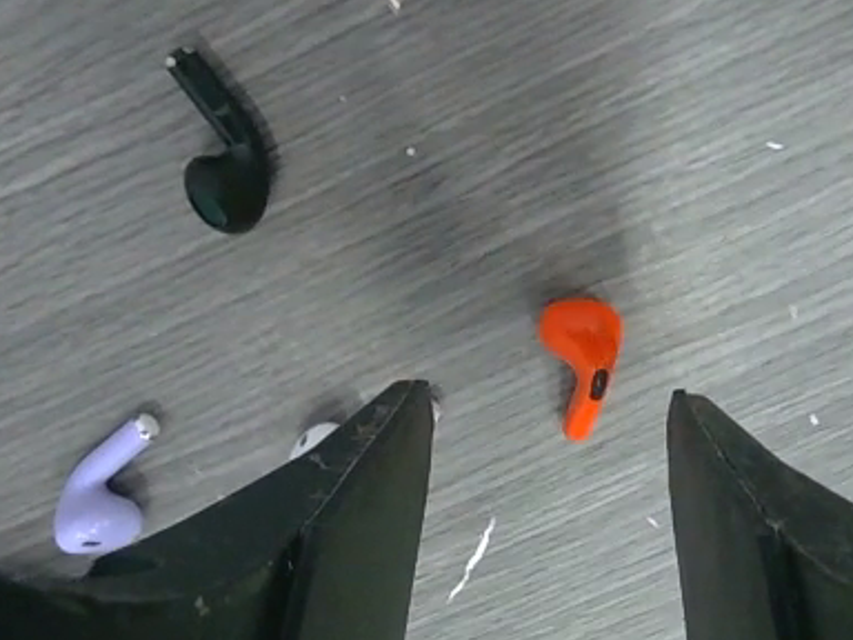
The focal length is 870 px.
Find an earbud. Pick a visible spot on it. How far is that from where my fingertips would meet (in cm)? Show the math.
Where the fingertips would meet: pixel (545, 400), depth: about 14.9 cm
Earbud: pixel (229, 185), depth: about 15.0 cm
Ahead = object depth - fingertip depth = 15.0 - 14.9 = 0.1 cm
Right of the fingertips: about -5.5 cm
Down from the fingertips: about -3.7 cm
Straight-line distance = sqrt(ahead^2 + right^2 + down^2) = sqrt(0.1^2 + (-5.5)^2 + (-3.7)^2) = 6.6 cm
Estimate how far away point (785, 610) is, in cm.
7.4
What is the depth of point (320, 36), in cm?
15.1
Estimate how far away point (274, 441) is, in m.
0.182
